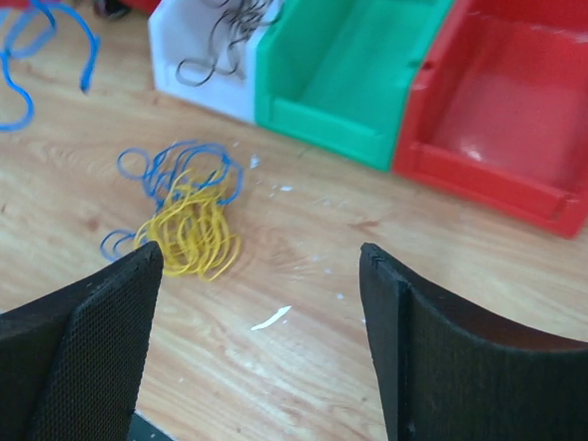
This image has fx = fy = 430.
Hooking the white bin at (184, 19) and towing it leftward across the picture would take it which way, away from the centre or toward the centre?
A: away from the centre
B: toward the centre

A

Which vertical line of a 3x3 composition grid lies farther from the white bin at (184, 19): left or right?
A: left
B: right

B

